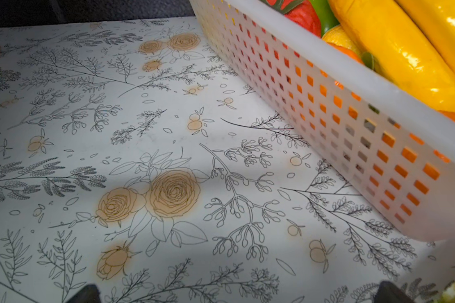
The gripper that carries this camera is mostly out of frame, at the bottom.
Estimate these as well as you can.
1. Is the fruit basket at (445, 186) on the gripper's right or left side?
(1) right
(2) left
(1)
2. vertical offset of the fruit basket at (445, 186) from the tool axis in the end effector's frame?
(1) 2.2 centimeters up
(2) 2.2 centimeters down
(1)
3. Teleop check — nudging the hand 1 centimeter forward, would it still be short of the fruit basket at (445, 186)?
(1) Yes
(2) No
(1)
